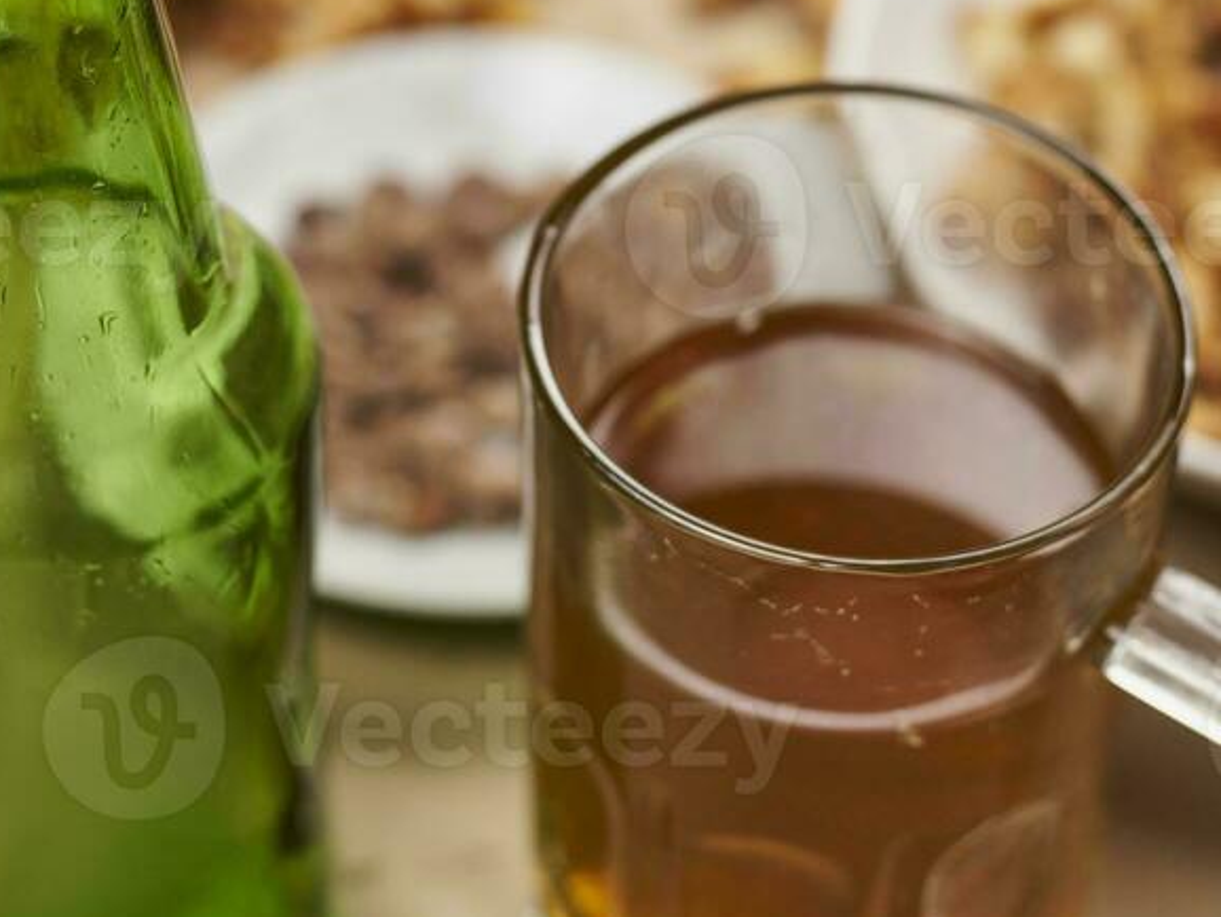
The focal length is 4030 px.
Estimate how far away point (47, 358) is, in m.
0.551
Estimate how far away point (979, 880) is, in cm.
57.6
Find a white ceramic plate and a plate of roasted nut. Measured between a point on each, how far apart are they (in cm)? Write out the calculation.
White ceramic plate: pixel (429, 146), depth: about 76.6 cm
Plate of roasted nut: pixel (425, 277), depth: about 73.3 cm
Gap across the image: about 2.5 cm
Depth gap = 76.6 - 73.3 = 3.3 cm
Total distance = sqrt(gap across the image^2 + depth gap^2) = sqrt(2.5^2 + 3.3^2) = 4.1 cm
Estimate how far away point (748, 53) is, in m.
0.792
